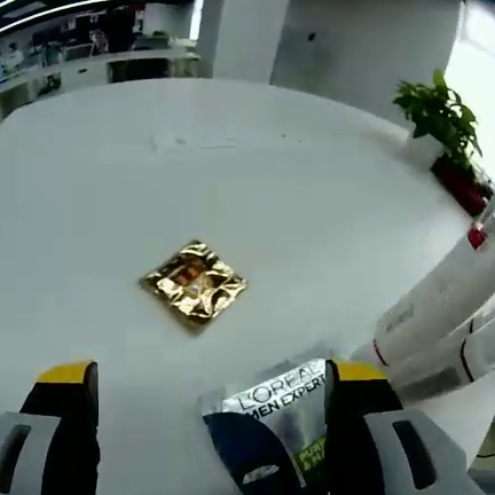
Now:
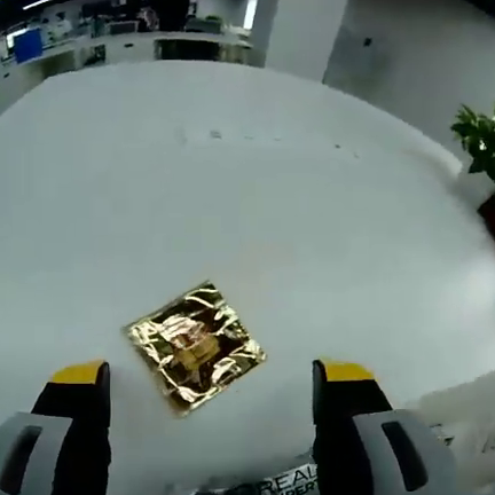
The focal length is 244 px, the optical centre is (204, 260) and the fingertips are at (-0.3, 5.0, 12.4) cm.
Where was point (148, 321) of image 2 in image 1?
[156, 272]
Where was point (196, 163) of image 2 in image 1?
[169, 164]
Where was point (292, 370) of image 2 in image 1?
[279, 294]
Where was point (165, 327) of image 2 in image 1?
[170, 272]
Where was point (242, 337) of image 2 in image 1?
[228, 273]
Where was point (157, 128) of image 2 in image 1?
[130, 142]
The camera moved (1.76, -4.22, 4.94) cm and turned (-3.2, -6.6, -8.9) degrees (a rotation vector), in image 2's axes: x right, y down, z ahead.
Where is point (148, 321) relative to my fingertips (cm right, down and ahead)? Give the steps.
Same point in image 1: (156, 272)
Lens distortion: small
With the camera's turn undone = (156, 272) rotated by (3.2, 6.6, 8.9) degrees = (184, 253)
Disparity in y = 253 − 321 = -68 px
Pixels from centre = 253 − 260 = -7 px
Depth = (focal length × move down − pixels from centre × move ahead) / disparity = (244 × (-4.22) − (-7) × 4.94) / (-68) = (-1029.68 − (-34.58)) / (-68) = -995.1 / (-68) = 14.6 cm
Right of the camera ≈ -3.5 cm
Down from the camera ≈ 3.8 cm
Offset = (right, down, depth) − fingertips = (-3.5, 3.8, 14.6) − (-0.3, 5.0, 12.4) = (-3.2, -1.2, 2.2) cm
If I closed now, would that point be between the fingertips? no
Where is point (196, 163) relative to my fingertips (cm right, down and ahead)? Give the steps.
Same point in image 1: (169, 164)
Lens distortion: too large to triangulate
Estimated depth ≈ 23.1 cm
Right of the camera ≈ -0.8 cm
Down from the camera ≈ -9.8 cm
Offset = (right, down, depth) − fingertips = (-0.8, -9.8, 23.1) − (-0.3, 5.0, 12.4) = (-0.5, -14.8, 10.7) cm
If I closed now, would that point be between the fingertips? no
